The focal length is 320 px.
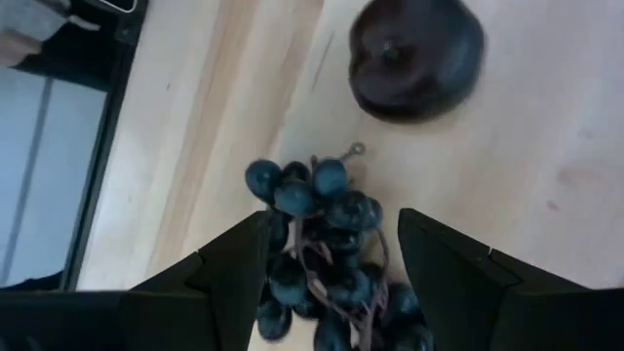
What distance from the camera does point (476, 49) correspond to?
119mm

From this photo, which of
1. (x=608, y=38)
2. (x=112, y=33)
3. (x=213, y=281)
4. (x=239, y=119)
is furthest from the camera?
(x=112, y=33)

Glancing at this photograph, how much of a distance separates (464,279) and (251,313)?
5.4 centimetres

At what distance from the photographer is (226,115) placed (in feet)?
0.687

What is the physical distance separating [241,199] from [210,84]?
8.1cm

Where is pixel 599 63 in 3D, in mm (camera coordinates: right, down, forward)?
(124, -47, 135)

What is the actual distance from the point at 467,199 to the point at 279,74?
12.7 centimetres

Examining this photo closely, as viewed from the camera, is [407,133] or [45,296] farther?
[407,133]

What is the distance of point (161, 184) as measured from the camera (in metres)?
0.232

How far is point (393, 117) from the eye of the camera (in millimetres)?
131

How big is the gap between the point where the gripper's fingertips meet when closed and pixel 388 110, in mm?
52

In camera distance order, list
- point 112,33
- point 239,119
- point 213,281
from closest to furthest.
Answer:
point 213,281, point 239,119, point 112,33

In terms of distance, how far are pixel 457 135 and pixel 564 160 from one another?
45 millimetres

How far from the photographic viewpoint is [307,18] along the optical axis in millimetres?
186

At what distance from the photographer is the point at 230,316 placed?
6.8cm

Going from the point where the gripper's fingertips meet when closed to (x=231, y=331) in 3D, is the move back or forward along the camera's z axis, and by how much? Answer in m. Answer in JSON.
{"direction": "back", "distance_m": 0.040}

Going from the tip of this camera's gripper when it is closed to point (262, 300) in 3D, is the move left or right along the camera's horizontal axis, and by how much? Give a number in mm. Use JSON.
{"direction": "left", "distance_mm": 32}

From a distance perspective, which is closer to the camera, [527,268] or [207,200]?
[527,268]

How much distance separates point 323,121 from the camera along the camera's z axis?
0.601 feet

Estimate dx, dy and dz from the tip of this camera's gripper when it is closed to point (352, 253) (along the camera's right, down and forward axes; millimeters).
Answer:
(10, 21, 47)

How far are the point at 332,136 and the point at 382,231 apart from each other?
0.059 metres

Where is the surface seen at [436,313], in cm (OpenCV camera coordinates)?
(3.4, 3.7, 8.4)

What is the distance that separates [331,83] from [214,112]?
83mm

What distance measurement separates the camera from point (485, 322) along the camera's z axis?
6.5 centimetres

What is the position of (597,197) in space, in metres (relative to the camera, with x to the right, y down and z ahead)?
(0.124, 0.011, 0.135)

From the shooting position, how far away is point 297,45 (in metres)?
0.189

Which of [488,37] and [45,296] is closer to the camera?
[45,296]
